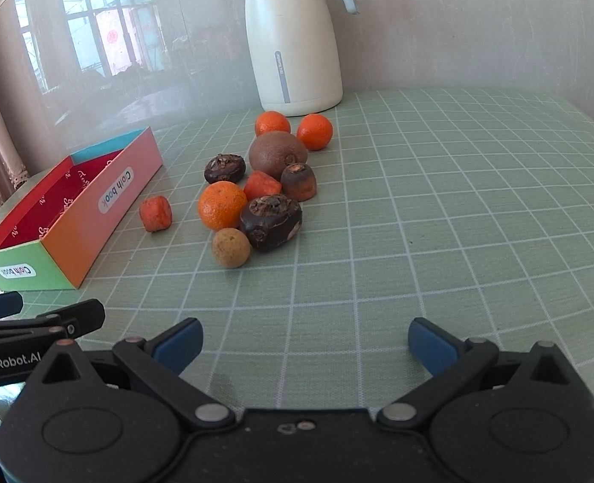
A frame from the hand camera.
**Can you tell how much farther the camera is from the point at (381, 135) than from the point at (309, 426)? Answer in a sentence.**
It's 291 mm deeper.

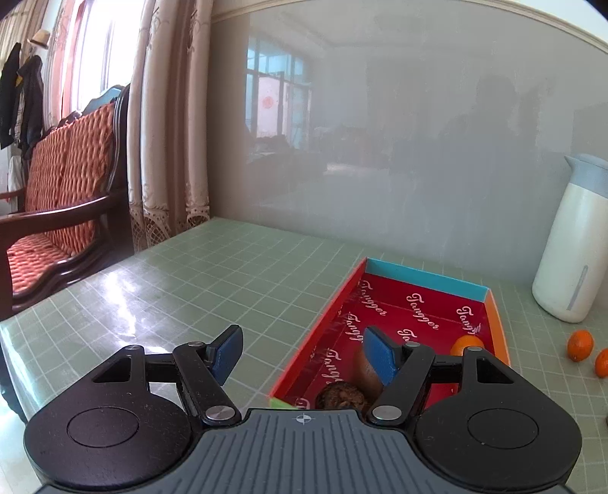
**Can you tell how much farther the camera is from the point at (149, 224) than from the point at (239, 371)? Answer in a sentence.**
It's 352 mm deeper.

